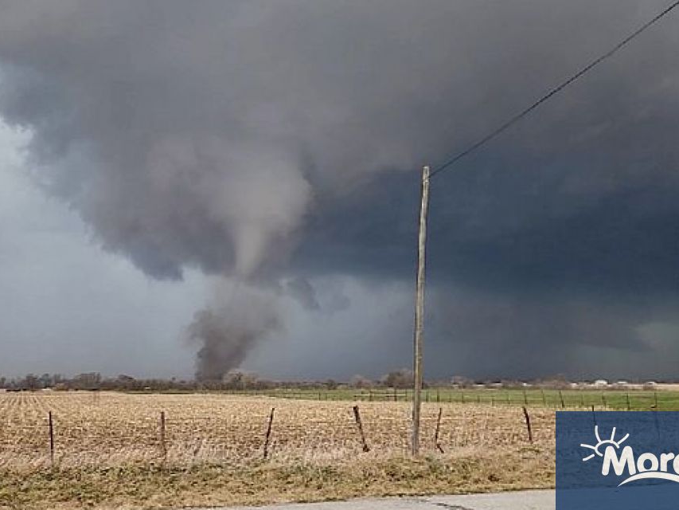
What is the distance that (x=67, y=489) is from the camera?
16.6 m

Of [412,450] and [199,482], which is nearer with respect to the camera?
[199,482]

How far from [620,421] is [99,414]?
119 feet

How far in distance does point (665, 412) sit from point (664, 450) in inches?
1922

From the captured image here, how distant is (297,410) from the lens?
69.2m

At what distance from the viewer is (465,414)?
60455mm

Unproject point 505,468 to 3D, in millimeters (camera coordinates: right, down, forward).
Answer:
(3913, 5040, 19707)

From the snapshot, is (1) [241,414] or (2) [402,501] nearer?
(2) [402,501]

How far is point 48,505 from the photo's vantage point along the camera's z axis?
1499 centimetres

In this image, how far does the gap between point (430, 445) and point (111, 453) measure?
11.2 metres

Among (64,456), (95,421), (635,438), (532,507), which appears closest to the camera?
(532,507)

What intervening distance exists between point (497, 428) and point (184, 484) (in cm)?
2903

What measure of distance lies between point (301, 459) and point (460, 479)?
4695mm

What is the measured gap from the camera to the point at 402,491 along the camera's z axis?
16.4 m

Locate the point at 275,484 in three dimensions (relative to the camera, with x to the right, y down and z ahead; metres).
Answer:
(-1.32, 4.77, 17.22)

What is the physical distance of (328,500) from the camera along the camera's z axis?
15116mm

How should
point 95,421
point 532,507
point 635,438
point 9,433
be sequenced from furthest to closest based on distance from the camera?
point 95,421, point 9,433, point 635,438, point 532,507

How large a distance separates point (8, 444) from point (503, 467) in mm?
23772

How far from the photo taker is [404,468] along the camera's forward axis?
754 inches

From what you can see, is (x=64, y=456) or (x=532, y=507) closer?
(x=532, y=507)

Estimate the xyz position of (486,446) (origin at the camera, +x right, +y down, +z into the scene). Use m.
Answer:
(4.80, 6.26, 27.31)

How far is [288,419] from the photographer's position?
53988 mm

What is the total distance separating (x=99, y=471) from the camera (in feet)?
61.1
